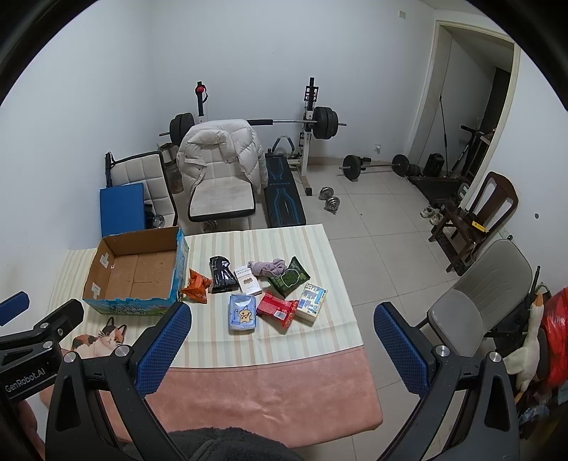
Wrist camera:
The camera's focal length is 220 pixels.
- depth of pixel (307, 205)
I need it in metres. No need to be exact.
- 1.94 metres
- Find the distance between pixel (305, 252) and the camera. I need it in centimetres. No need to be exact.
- 72 centimetres
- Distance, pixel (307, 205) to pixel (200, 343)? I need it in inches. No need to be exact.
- 64 inches
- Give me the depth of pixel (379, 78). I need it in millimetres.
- 1641 millimetres
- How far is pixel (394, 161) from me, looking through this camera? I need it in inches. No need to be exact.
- 97 inches
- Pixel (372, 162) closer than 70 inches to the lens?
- nope
